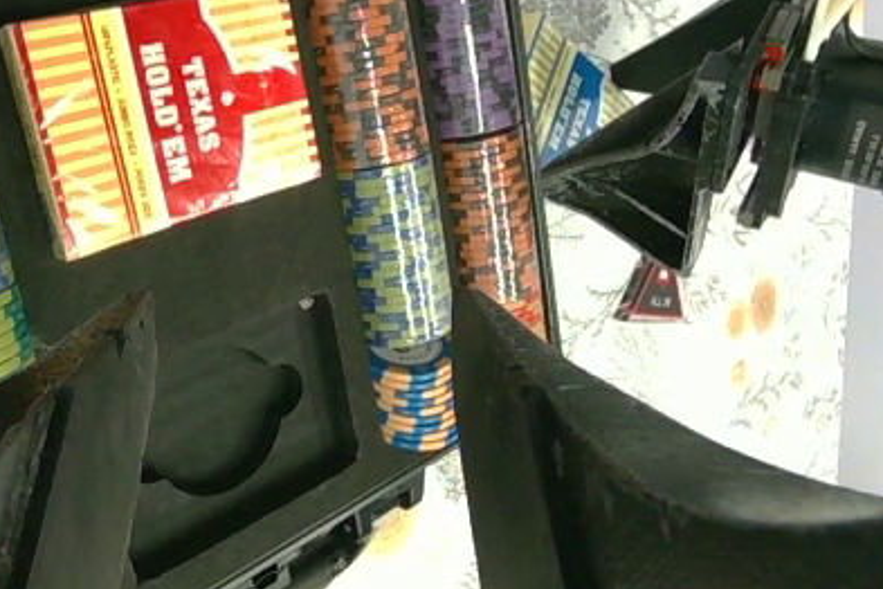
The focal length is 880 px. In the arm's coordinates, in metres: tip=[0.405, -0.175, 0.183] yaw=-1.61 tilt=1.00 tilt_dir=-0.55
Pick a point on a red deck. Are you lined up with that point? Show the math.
Red deck: at (169, 106)
Spot straight below the gripper: (42, 255)
Gap right in the image ≈ 0.036 m
Gap up in the image ≈ 0.041 m
Image right, in the arm's axes = (cos(yaw), sin(yaw)) = (cos(-1.61), sin(-1.61)) = (-0.039, -0.999)
Image up, in the arm's axes = (-sin(yaw), cos(yaw)) = (0.999, -0.039)
Move = gap right × image right + gap up × image up = 0.036 × (-0.039, -0.999) + 0.041 × (0.999, -0.039) = (0.040, -0.038) m
Goal = tip + move = (0.405, -0.175) + (0.040, -0.038) = (0.445, -0.213) m
Length of the move = √(0.040² + (-0.038)²) = 0.055 m
Lined up (within 0.02 m)? 0.055 ≥ 0.02, so no
